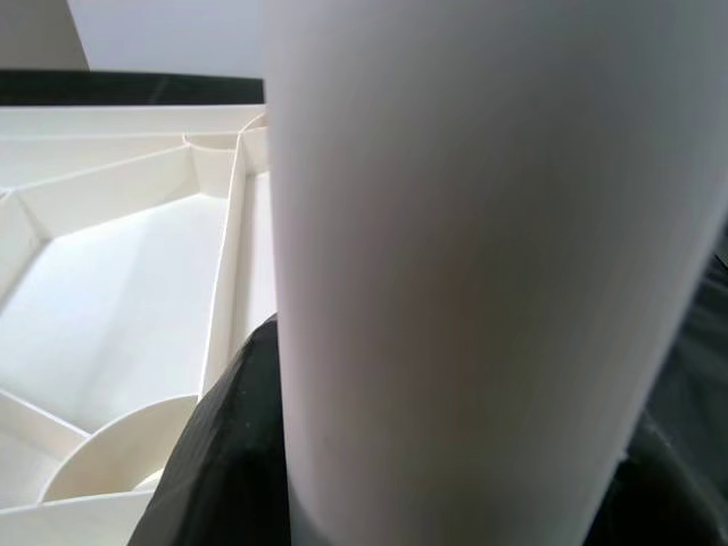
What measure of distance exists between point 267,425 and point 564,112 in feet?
0.17

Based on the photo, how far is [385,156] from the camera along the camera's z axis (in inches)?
1.76

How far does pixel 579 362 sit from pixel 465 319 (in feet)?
0.05

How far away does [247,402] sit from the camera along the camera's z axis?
0.06 meters

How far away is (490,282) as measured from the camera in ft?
0.16

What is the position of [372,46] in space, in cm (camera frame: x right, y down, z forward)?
(0.1, -2.0, 4.1)

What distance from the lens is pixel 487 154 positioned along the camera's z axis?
43 mm

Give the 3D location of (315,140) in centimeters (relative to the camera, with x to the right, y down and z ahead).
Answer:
(-0.5, -1.3, 4.9)

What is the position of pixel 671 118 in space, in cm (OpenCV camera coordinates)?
(2.9, -1.4, 4.3)

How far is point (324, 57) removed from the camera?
4.5 centimetres

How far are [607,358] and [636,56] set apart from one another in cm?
3.4

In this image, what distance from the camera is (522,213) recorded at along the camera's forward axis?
0.148ft

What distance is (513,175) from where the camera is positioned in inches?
1.72

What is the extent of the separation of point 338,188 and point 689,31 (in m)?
0.03

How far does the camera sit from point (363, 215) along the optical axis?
0.05 meters

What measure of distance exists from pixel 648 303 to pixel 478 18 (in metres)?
0.05

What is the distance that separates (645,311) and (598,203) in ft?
0.08

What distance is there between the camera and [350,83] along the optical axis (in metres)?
0.04
